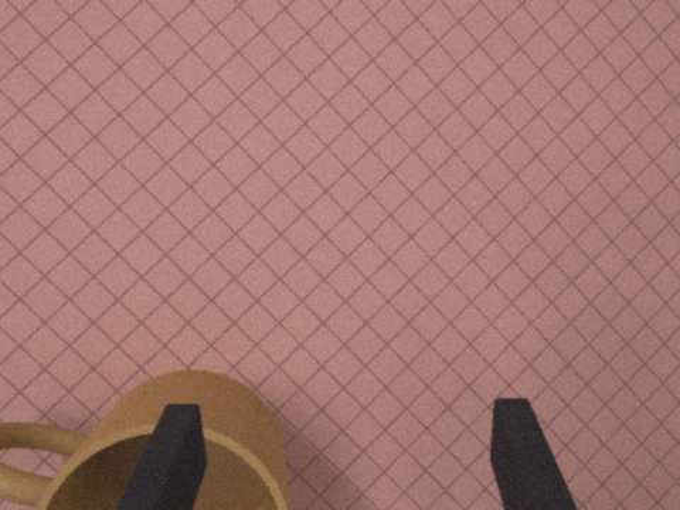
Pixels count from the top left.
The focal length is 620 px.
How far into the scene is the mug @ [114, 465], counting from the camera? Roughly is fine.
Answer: Around 269 millimetres.
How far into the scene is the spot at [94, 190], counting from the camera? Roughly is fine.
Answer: Around 267 millimetres.
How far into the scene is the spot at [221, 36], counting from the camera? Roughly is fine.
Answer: Around 271 millimetres.
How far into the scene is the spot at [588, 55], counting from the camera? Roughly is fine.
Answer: Around 292 millimetres.
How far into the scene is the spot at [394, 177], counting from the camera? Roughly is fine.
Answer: Around 283 millimetres.
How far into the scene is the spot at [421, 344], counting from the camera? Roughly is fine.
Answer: Around 288 millimetres.
